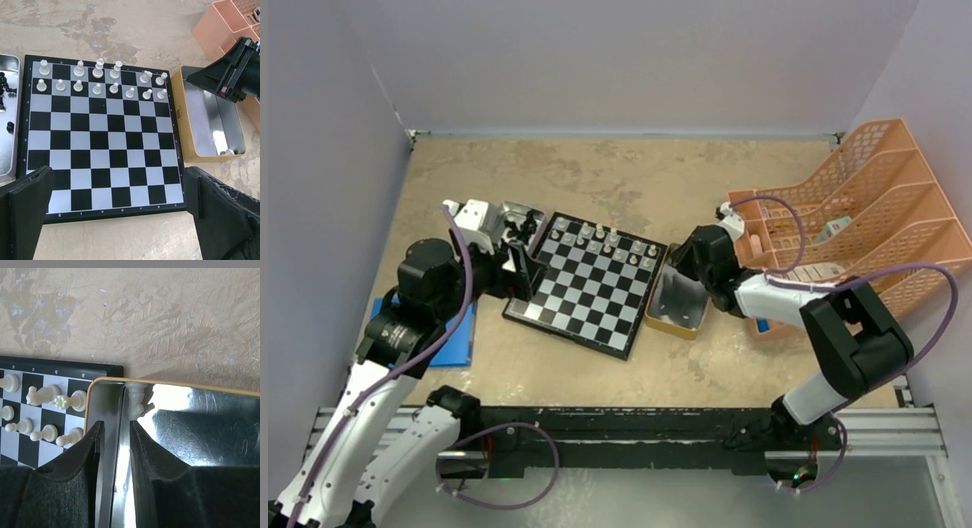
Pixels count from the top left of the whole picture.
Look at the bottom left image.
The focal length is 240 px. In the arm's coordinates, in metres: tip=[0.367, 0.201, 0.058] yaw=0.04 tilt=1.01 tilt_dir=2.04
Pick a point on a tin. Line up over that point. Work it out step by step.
Tin: pixel (210, 388)
Spot straight below the gripper: (148, 420)
Offset right in the image ≈ 0.050 m
Offset up in the image ≈ 0.024 m
Image right, in the arm's axes = (cos(yaw), sin(yaw)) = (cos(0.04), sin(0.04)) = (0.999, 0.040)
Image up, in the arm's axes = (-sin(yaw), cos(yaw)) = (-0.040, 0.999)
Move = offset right × image right + offset up × image up = 0.050 × (0.999, 0.040) + 0.024 × (-0.040, 0.999) = (0.049, 0.026) m
Goal = tip + move = (0.367, 0.201) + (0.049, 0.026) = (0.416, 0.227) m
Length of the move = √(0.049² + 0.026²) = 0.055 m
Already lined up (within 0.02 m)? 0.055 ≥ 0.02, so no
